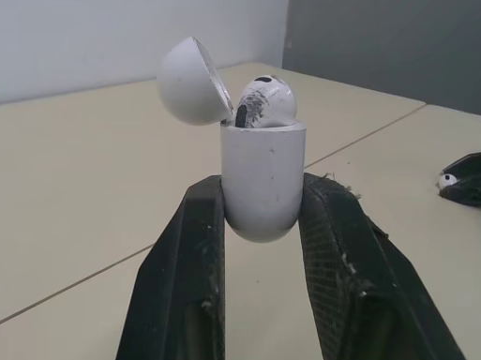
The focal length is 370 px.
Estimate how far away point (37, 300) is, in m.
0.209
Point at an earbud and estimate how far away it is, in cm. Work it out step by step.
Location: (267, 100)
Opposite edges: (240, 101), (295, 101)
Size in pixels = 295 - 240 = 55 px
Actual size ≈ 1.3 cm
Distance from the camera = focal length * actual size / size in pixels = 370 * 1.3 / 55 = 8.7 cm
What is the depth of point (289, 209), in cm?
8.3
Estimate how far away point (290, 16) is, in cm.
89.5
